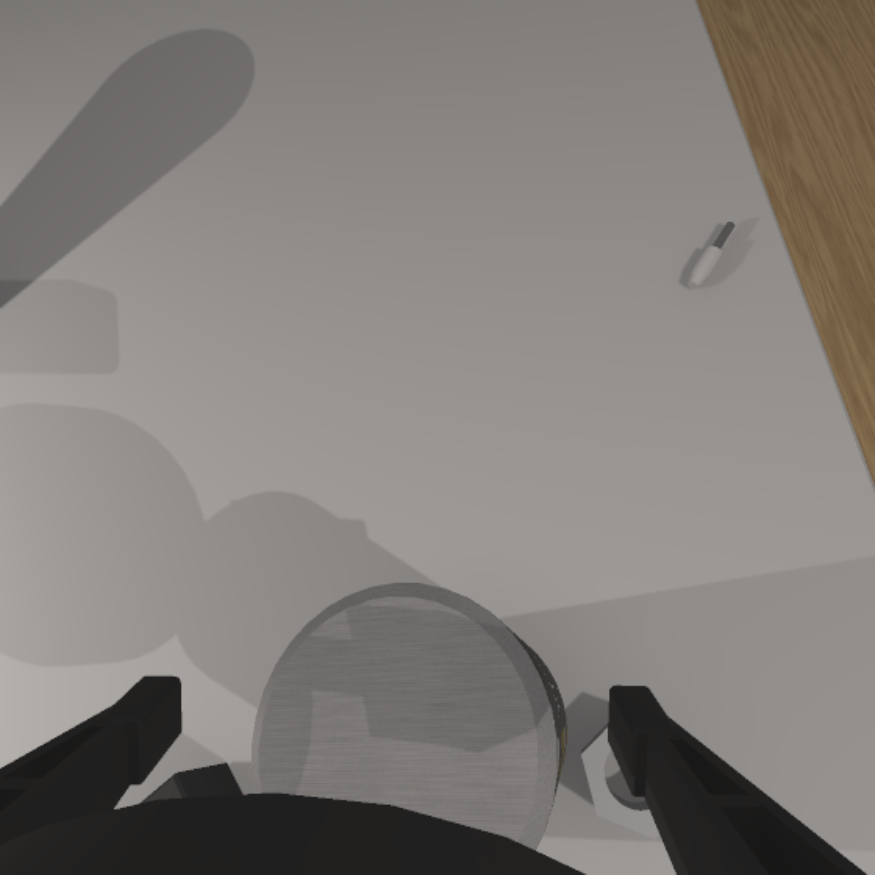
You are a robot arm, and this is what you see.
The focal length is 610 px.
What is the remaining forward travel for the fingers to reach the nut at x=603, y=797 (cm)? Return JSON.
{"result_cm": 7.9}
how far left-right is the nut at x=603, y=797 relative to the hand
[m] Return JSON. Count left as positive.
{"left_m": -0.063}
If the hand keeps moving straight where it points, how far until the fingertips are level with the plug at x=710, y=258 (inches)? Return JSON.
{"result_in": 6.9}
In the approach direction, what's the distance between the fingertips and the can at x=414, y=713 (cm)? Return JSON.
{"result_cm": 1.8}
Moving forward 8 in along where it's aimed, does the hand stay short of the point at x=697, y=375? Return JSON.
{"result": false}
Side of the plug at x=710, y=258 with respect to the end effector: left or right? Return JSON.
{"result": "right"}
